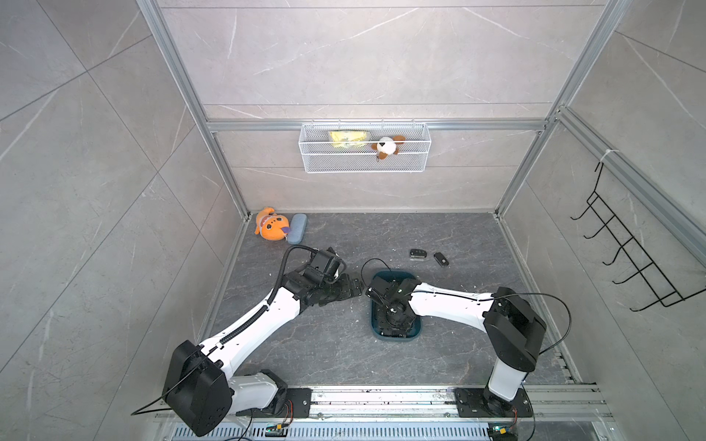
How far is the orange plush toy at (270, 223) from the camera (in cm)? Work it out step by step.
Edge pixels: (256, 220), (285, 226)
Real size ≈ 12.7 cm
Apparent size = √((285 − 256)² + (226 − 220)²) = 30 px
Focal length ≈ 270 px
Distance from the camera = focal length × real size / apparent size = 270 × 12.7 / 30 = 114.3 cm
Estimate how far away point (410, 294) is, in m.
0.618
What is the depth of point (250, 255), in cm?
108.9
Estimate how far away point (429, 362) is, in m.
0.823
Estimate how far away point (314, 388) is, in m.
0.781
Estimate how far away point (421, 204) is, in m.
1.247
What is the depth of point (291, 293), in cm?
54.5
